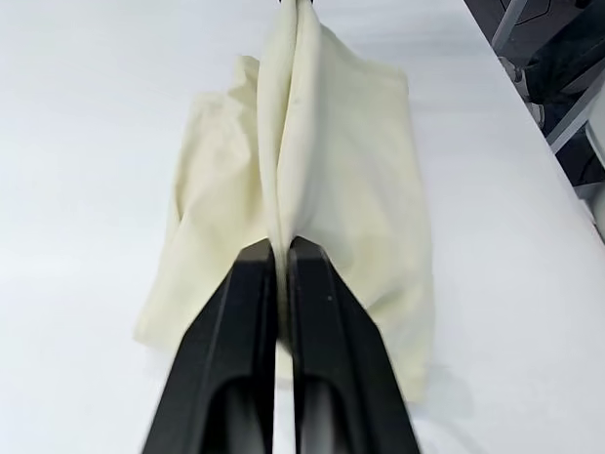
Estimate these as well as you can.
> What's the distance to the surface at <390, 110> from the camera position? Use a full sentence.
The camera is separated from the surface at <390, 110> by 24.3 centimetres.
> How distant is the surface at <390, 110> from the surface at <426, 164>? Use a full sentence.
The estimated distance from the surface at <390, 110> to the surface at <426, 164> is 5.4 centimetres.
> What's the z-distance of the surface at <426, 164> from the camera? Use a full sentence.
The distance from the camera to the surface at <426, 164> is 22.9 centimetres.
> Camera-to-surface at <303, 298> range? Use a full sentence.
The camera sees the surface at <303, 298> at a depth of 6.5 centimetres.
